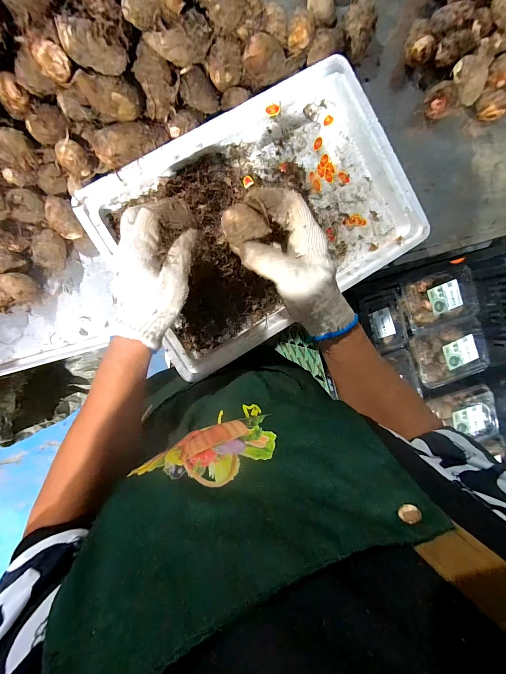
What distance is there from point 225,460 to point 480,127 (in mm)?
679

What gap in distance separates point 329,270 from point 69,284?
1.233 feet

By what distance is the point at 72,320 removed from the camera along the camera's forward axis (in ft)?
1.408

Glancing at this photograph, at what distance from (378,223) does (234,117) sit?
0.884 feet

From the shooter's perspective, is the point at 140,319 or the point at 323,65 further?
the point at 323,65

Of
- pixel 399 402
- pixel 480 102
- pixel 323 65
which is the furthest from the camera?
pixel 480 102

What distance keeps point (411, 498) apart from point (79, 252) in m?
0.486

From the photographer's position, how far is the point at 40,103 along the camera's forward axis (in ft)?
1.157

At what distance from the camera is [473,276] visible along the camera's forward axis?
0.654m

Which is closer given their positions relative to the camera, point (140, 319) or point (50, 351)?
point (140, 319)

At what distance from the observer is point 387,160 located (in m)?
0.441

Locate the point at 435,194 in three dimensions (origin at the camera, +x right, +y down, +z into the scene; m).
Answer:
(0.319, -0.249, 0.508)

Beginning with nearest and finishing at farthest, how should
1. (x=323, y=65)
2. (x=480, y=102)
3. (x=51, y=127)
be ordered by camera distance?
(x=51, y=127) < (x=323, y=65) < (x=480, y=102)

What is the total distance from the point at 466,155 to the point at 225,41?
441mm

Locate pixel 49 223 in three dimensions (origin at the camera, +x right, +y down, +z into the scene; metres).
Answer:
(-0.275, -0.154, 0.392)

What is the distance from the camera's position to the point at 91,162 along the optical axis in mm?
390

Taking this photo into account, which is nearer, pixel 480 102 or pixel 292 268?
pixel 292 268

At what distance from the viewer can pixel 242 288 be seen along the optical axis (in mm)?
426

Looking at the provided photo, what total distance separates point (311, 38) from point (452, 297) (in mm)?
550

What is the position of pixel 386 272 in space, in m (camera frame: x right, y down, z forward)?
(0.290, -0.140, 0.633)

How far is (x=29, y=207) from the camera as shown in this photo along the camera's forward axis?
0.375 metres

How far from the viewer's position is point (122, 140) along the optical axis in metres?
0.364

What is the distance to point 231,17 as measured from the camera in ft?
1.241
